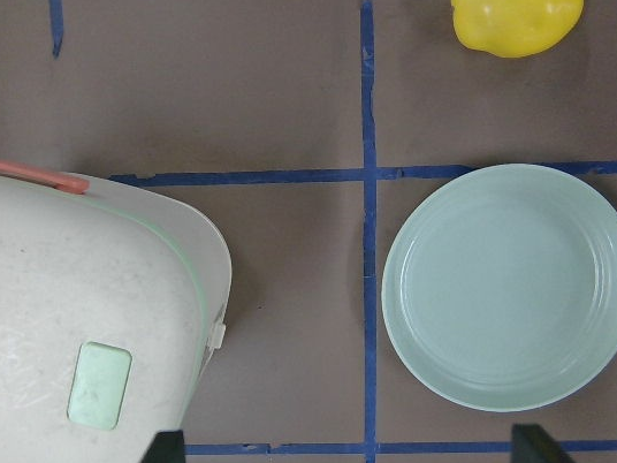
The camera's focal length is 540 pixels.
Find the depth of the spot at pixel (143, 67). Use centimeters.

About 42.7 centimeters.

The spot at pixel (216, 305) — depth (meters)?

About 0.344 meters.

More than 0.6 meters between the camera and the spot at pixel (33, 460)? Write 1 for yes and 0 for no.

0

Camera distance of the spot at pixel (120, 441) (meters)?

About 0.271 meters.

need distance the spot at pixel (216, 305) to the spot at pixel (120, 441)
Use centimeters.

About 10.2 centimeters.

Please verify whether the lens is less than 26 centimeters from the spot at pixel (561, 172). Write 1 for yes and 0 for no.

0

